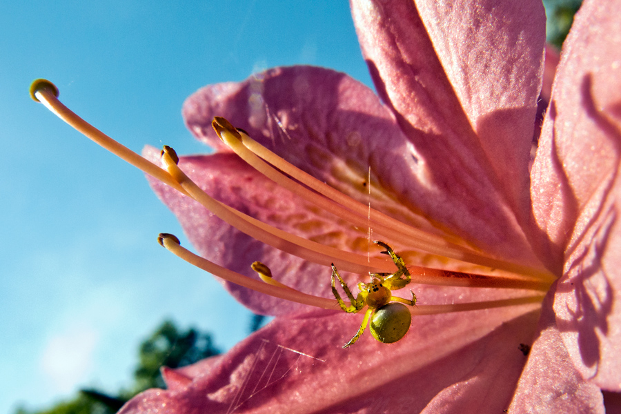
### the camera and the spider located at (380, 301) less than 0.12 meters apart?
Yes.

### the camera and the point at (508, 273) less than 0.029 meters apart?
No.

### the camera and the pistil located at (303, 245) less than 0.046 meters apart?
No.

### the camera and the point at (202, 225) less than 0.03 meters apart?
No.

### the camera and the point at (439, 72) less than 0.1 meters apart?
Yes.

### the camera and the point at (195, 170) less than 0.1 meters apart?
Yes.

